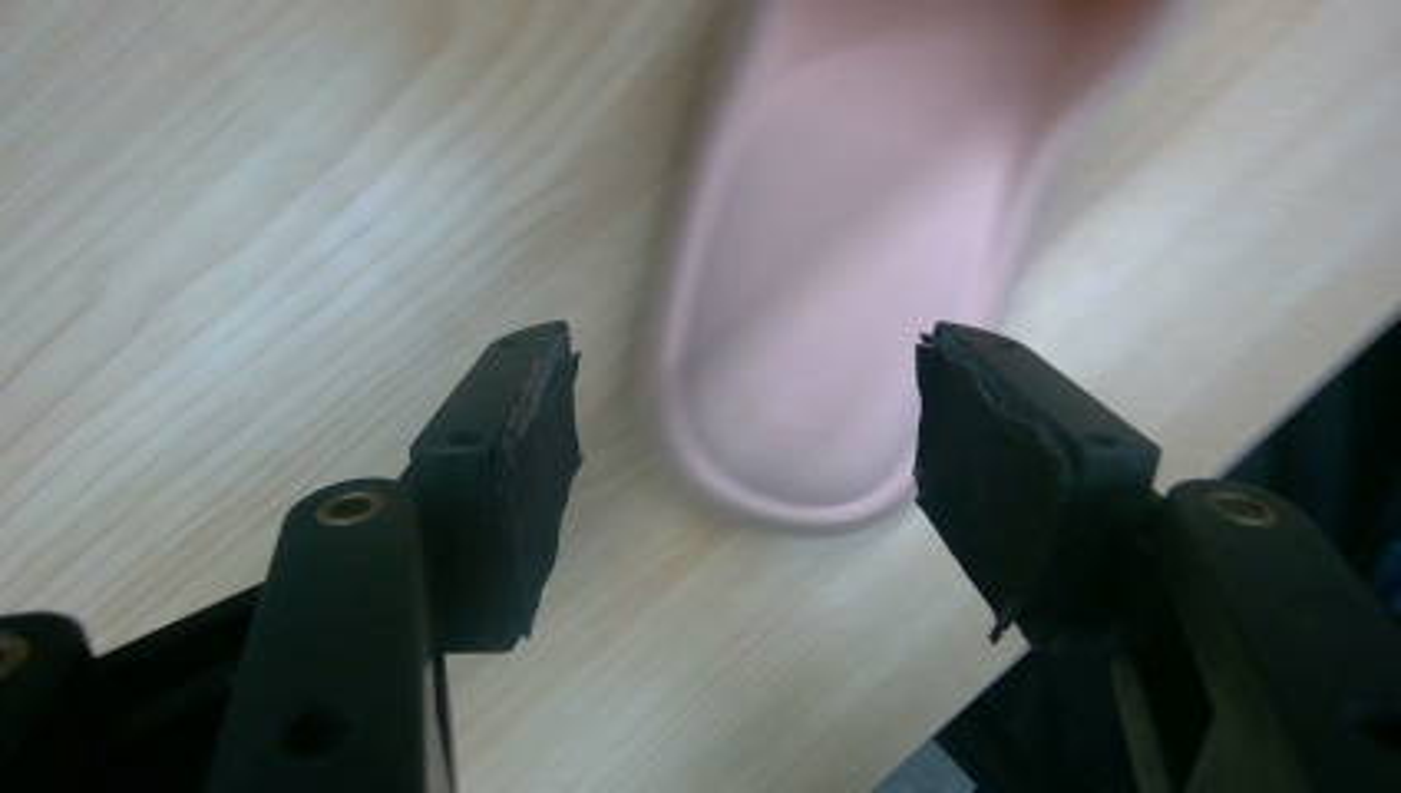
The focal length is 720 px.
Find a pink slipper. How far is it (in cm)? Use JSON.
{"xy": [897, 110], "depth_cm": 20.9}
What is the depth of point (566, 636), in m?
0.206
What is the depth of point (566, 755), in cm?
20.5
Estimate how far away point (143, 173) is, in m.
0.206
